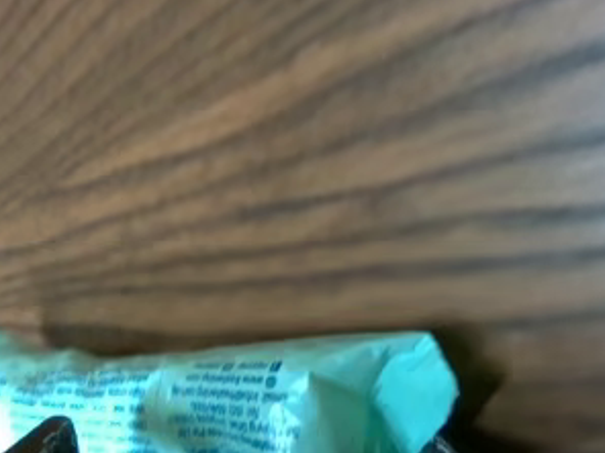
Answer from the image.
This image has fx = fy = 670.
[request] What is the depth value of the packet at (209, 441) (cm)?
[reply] 10.1 cm.
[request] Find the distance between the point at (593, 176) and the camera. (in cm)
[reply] 8.2 cm.
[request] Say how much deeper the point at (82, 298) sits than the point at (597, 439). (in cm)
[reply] 7.7 cm.
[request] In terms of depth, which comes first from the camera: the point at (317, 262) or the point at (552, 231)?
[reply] The point at (552, 231).
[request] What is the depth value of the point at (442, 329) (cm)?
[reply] 9.8 cm.
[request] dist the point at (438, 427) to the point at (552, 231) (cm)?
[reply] 3.0 cm.
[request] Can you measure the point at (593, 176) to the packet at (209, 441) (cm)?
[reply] 6.6 cm.
